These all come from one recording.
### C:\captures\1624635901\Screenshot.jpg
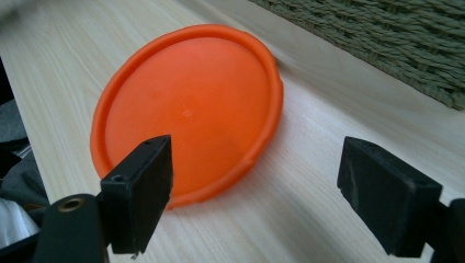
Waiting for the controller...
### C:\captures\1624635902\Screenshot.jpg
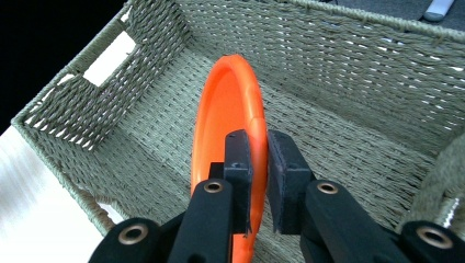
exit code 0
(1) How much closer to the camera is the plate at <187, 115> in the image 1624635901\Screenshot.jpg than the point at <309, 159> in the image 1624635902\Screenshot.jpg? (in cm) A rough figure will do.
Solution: 9 centimeters
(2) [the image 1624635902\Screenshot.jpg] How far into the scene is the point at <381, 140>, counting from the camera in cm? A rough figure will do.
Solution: Around 26 centimeters
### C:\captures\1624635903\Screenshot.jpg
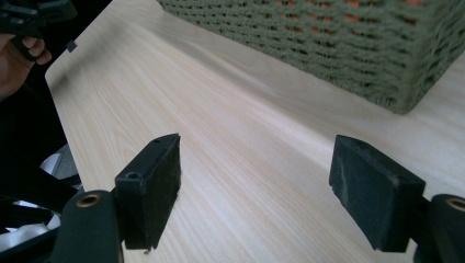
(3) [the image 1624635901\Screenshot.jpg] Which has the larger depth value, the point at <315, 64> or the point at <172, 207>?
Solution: The point at <315, 64>
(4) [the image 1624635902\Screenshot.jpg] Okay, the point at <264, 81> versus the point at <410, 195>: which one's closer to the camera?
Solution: The point at <410, 195>
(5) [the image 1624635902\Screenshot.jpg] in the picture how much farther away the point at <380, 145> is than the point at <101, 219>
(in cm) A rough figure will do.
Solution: Around 7 centimeters
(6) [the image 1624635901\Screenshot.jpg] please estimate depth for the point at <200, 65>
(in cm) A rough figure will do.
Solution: Around 19 centimeters
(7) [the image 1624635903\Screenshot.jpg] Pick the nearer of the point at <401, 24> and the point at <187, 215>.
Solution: The point at <401, 24>
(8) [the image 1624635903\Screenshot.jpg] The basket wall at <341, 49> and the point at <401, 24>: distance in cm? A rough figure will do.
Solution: Around 4 centimeters
